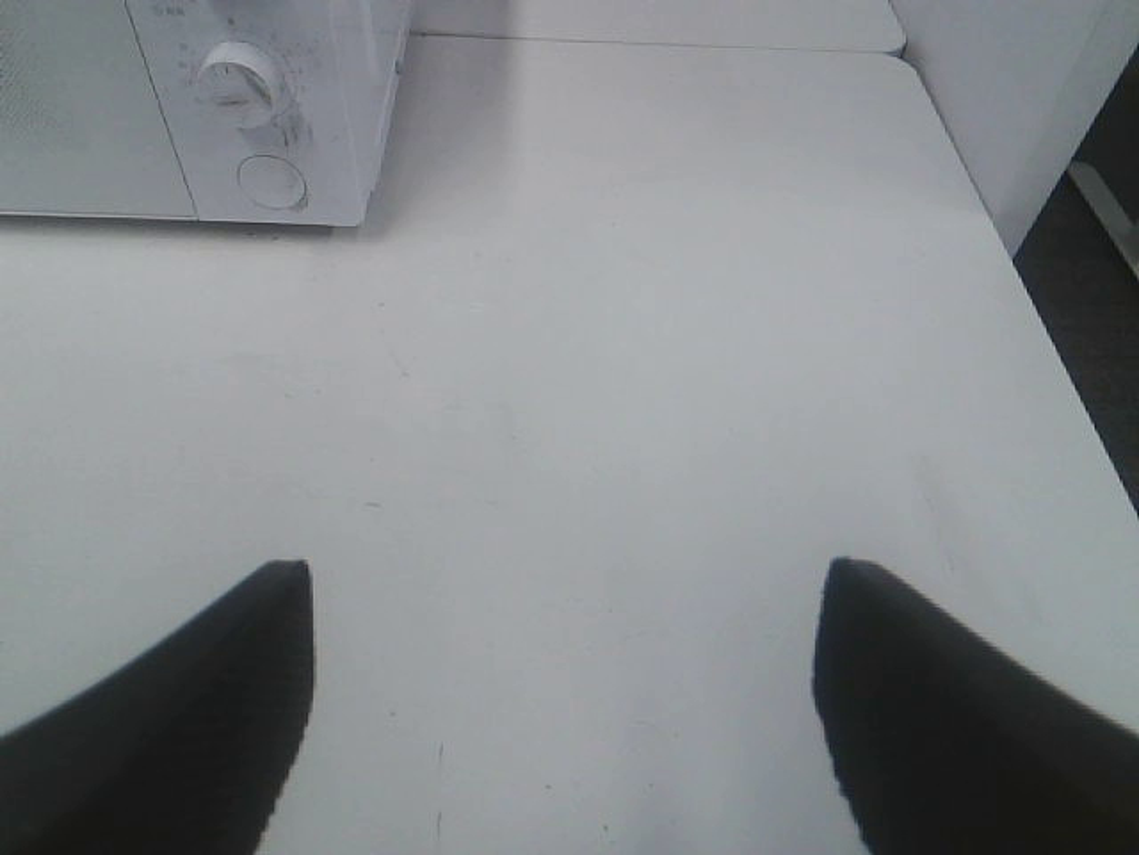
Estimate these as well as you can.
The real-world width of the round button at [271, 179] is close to 1.4 in.
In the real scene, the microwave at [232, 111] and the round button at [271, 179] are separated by 2.1 in, point to point.
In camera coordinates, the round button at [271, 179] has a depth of 19.1 in.
